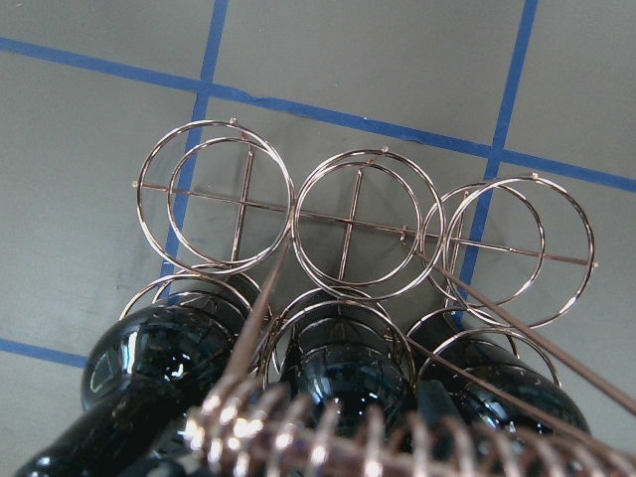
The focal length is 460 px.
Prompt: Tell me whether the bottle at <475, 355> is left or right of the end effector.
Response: right

